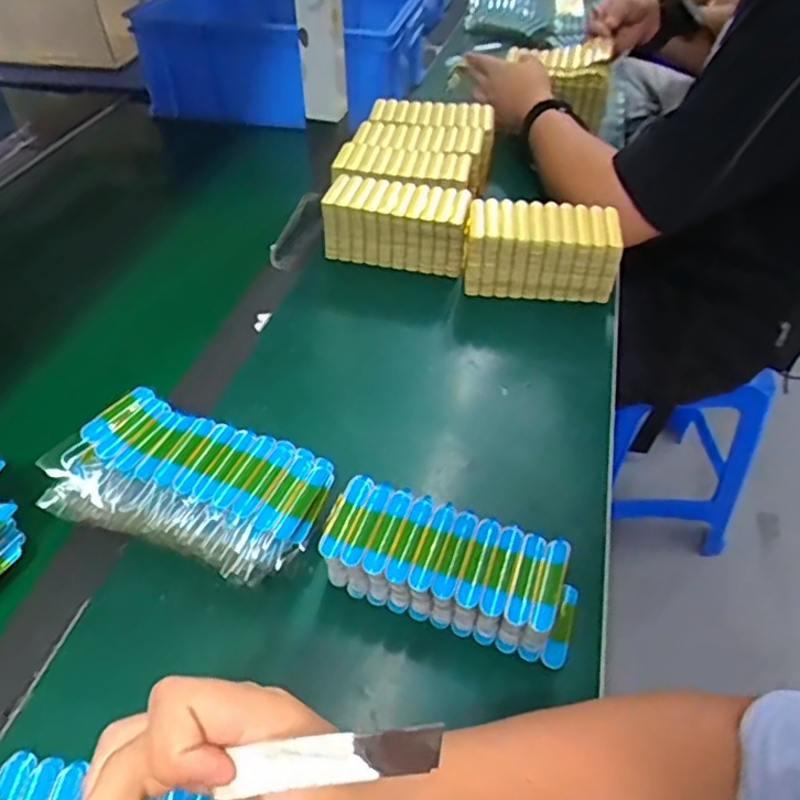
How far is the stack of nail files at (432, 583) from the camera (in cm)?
45.5
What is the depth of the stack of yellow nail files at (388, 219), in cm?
75.6
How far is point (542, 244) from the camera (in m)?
0.683
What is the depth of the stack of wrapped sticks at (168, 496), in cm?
47.9
